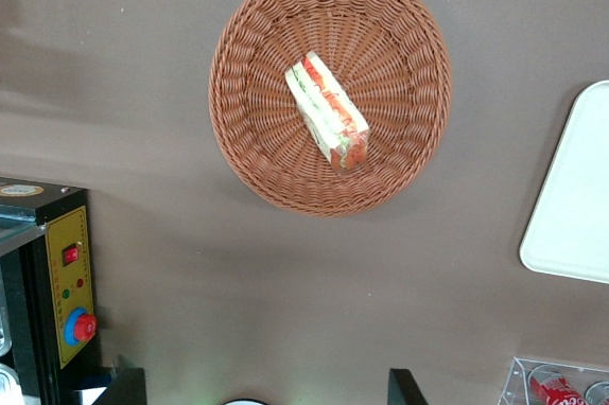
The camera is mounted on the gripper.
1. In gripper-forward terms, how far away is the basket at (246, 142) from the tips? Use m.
0.414
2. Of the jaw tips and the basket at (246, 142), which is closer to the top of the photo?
the basket at (246, 142)
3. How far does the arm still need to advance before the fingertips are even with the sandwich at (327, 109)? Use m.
0.326
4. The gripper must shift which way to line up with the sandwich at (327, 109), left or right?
right
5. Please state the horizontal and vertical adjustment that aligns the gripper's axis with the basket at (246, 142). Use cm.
5.8 to the left, 12.0 up
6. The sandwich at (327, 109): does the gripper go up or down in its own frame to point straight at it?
up
